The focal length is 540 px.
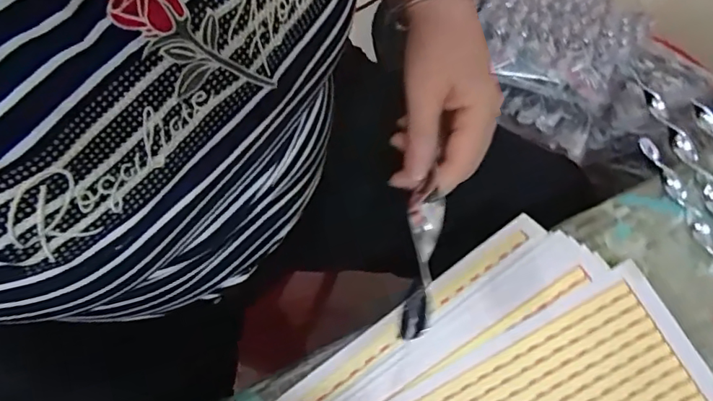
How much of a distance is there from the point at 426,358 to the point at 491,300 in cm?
5.8

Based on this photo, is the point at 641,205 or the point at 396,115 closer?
the point at 641,205

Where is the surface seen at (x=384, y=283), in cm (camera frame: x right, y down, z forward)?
(5.3, 15.9, 103.3)

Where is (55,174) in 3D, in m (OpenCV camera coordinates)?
(-0.116, -0.010, 0.208)

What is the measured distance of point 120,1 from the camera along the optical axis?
0.207 metres

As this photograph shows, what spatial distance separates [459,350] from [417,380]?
0.111 feet

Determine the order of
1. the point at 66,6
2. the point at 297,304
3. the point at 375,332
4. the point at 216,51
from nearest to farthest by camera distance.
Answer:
the point at 66,6 → the point at 216,51 → the point at 375,332 → the point at 297,304

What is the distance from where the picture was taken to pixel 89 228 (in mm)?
226

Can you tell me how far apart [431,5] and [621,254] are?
21.3 cm

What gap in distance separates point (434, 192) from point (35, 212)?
0.219 metres

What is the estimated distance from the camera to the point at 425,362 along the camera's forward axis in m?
0.351

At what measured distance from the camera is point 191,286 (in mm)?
346

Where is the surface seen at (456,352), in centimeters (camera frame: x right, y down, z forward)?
(6.6, 10.0, 35.2)

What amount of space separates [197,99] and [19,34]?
0.072 meters

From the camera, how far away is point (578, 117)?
2.597ft

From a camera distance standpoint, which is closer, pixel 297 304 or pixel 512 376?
pixel 512 376

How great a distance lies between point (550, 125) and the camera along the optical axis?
0.782 metres

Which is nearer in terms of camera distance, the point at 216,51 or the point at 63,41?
the point at 63,41

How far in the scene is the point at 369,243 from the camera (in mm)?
560

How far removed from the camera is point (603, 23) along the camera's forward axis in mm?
835

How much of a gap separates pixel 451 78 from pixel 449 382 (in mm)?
194

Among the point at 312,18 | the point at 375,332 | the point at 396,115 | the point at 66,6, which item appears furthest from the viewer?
the point at 396,115

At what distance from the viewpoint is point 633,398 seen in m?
0.338
